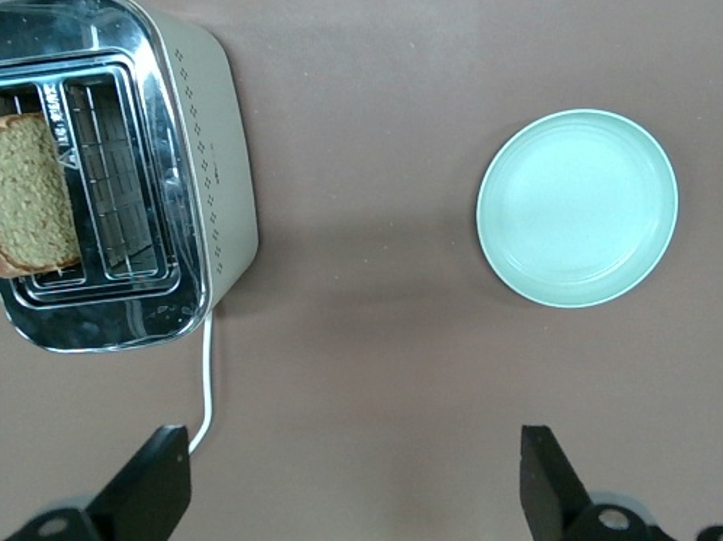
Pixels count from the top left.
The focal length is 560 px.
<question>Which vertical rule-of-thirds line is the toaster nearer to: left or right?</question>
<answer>left</answer>
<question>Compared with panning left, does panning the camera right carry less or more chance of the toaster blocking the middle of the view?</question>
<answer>less</answer>
